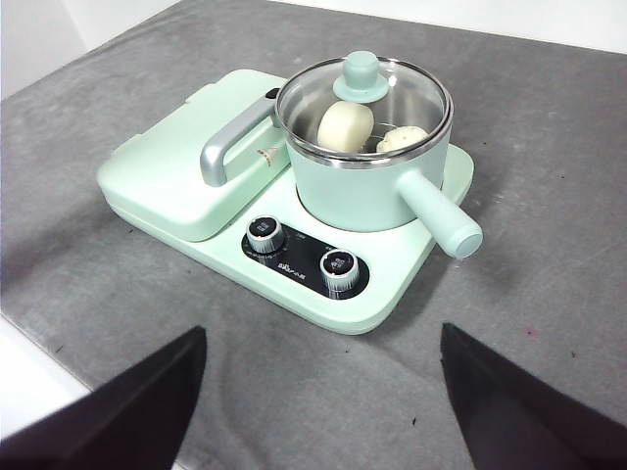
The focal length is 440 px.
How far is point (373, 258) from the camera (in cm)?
40.0
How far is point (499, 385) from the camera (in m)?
0.09
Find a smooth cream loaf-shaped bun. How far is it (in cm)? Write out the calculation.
Position in the image: (347, 122)
Edges: (321, 121), (370, 133)
Apparent size = sqrt((370 - 321)^2 + (133 - 121)^2) = 50 px
Real size ≈ 5.2 cm
Depth = focal length * real size / apparent size = 440 * 5.2 / 50 = 45.8 cm
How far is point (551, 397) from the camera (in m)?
0.08
